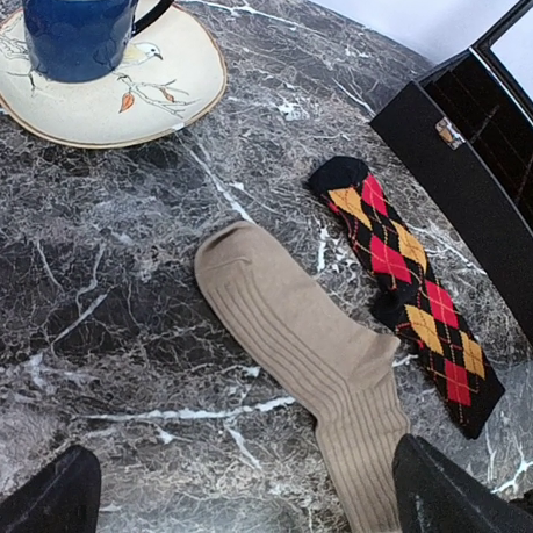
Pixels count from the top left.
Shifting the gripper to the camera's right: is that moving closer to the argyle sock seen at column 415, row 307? yes
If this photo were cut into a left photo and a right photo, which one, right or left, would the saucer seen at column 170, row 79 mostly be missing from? right
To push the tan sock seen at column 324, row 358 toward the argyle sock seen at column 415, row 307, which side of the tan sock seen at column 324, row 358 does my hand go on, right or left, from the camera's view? left
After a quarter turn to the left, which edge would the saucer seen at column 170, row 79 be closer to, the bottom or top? bottom
